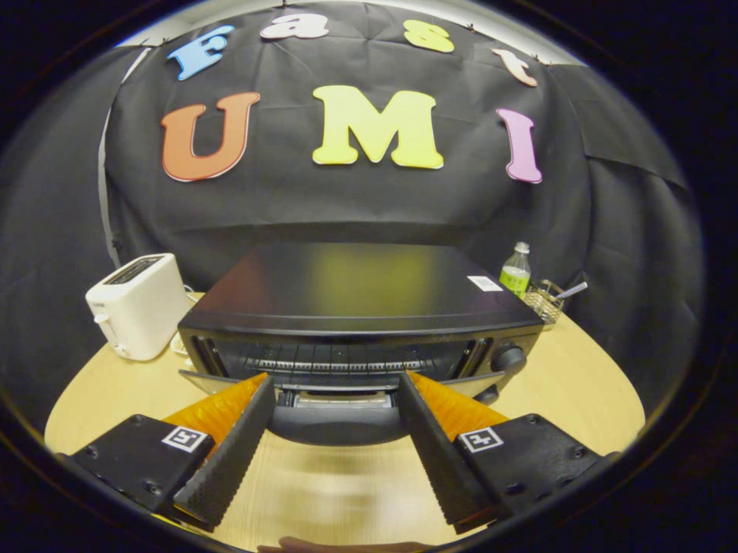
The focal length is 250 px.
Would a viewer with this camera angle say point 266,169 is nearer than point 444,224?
Yes

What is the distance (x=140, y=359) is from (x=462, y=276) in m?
0.553

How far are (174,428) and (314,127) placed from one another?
2.297ft

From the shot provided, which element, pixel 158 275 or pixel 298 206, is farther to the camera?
pixel 298 206

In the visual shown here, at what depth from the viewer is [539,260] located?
2.454ft

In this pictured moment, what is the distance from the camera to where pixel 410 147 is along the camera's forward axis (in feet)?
1.898

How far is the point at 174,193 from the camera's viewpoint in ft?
1.663

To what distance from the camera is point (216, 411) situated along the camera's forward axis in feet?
0.277

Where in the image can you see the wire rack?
(334, 362)

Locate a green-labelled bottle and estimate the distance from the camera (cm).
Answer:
(516, 269), 42.9 cm

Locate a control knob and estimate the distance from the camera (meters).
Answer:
[510, 359], 0.194 meters

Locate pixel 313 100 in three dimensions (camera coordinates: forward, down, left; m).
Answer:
(0.507, -0.549, 0.129)

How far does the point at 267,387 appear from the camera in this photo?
0.120m

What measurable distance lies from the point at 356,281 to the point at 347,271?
0.030 meters

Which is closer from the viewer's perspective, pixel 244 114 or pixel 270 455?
pixel 270 455

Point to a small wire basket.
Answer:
(546, 300)

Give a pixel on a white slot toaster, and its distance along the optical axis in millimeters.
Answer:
(137, 306), 278 millimeters

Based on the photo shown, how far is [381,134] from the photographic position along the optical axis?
0.561m

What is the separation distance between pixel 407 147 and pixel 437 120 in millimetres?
160

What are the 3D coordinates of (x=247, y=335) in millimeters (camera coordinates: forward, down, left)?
(168, 50, 90)

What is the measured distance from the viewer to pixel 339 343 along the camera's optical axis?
17.6 centimetres

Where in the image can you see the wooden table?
(573, 383)

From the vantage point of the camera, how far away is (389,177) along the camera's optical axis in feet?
1.948
